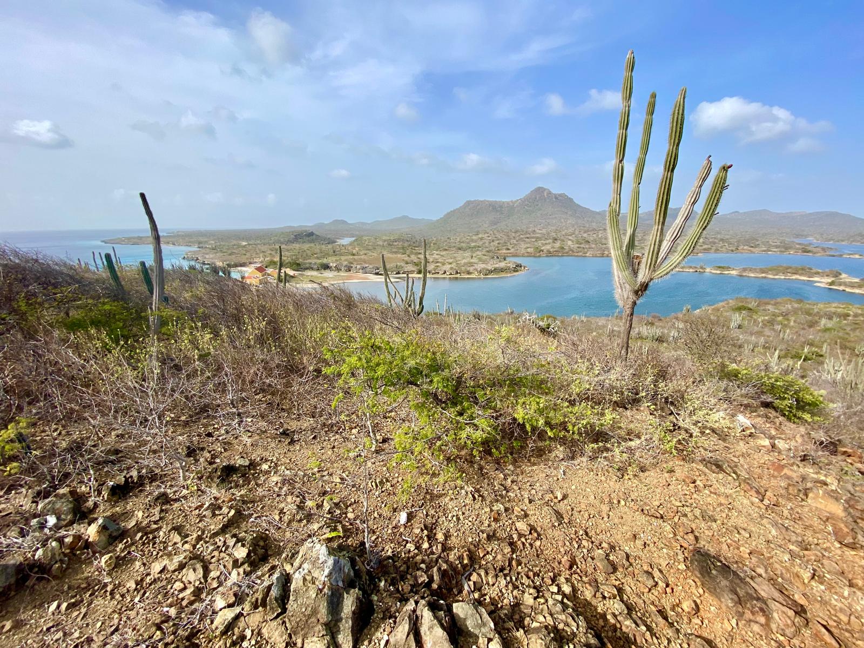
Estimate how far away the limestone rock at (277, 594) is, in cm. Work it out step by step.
Endpoints: (278, 570), (274, 617)
True size ≈ 24.8 cm
Size in the image = sqrt((278 - 274)^2 + (617 - 570)^2) = 47 px
Focal length ≈ 340 px
Depth = focal length * true size / size in the image = 340 * 24.8 / 47 = 179.4 cm
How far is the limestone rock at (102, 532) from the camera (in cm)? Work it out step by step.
Endpoints: (92, 548), (117, 524)
True size ≈ 21.6 cm
Size in the image = sqrt((117 - 92)^2 + (548 - 524)^2) = 35 px
Depth = focal length * true size / size in the image = 340 * 21.6 / 35 = 209.8 cm
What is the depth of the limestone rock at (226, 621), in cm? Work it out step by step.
Endpoints: (238, 606), (216, 634)
True size ≈ 17.9 cm
Size in the image = sqrt((238 - 216)^2 + (634 - 606)^2) = 36 px
Depth = focal length * true size / size in the image = 340 * 17.9 / 36 = 169.1 cm
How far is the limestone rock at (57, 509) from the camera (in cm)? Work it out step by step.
Endpoints: (39, 514), (71, 494)
True size ≈ 24.4 cm
Size in the image = sqrt((71 - 39)^2 + (514 - 494)^2) = 38 px
Depth = focal length * true size / size in the image = 340 * 24.4 / 38 = 218.3 cm
